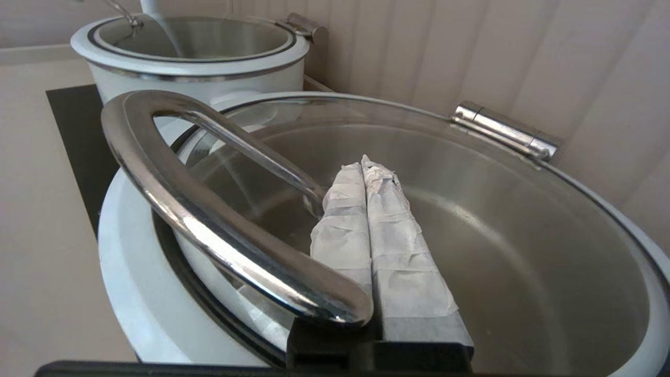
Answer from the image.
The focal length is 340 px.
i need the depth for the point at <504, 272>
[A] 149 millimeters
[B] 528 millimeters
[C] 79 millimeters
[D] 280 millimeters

D

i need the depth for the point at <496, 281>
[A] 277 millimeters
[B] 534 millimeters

A

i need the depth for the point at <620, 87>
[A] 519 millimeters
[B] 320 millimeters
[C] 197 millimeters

B

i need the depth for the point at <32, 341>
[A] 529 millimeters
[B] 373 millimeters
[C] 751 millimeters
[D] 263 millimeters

D

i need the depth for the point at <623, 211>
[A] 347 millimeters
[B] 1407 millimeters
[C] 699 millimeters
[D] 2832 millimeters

A

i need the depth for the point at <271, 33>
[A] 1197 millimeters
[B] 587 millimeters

B

